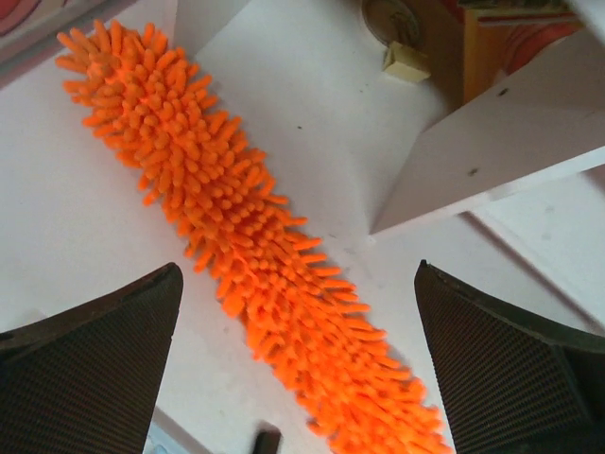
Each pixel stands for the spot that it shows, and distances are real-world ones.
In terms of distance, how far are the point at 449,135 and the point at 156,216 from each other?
0.276 meters

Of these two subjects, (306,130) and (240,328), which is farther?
(306,130)

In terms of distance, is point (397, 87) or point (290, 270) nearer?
point (290, 270)

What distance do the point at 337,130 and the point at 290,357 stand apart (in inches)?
9.02

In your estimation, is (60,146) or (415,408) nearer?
(60,146)

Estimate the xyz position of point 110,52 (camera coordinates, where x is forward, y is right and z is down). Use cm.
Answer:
(26.9, -14.1, -12.7)

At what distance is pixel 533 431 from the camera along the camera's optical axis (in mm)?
75

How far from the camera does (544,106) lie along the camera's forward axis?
25.1 cm

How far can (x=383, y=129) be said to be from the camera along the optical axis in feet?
1.349

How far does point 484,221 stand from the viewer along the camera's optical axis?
0.899 feet

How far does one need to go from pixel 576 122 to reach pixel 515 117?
6.5 cm

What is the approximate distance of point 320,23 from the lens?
41.2 centimetres

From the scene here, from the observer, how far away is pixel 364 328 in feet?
0.985

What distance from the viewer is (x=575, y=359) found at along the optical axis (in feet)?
0.203

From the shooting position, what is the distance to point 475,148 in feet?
0.969

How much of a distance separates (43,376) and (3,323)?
22.5cm

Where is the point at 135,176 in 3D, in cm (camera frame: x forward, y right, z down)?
(29.4, -13.3, -4.0)
